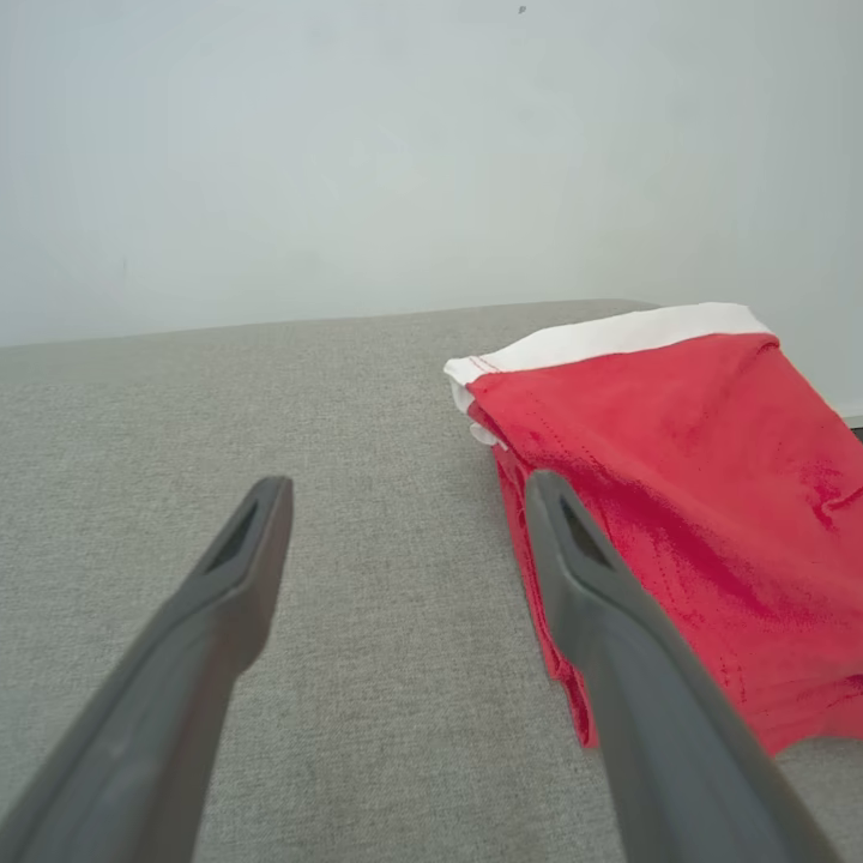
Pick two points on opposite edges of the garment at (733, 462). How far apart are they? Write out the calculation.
Real size ~ 17.3 cm
Edge pixels: (681, 307), (826, 734)
Apparent size = sqrt((826 - 681)**2 + (734 - 307)**2) = 451 px
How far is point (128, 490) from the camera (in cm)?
28.1
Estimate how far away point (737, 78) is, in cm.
55.0
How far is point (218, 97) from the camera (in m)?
0.496
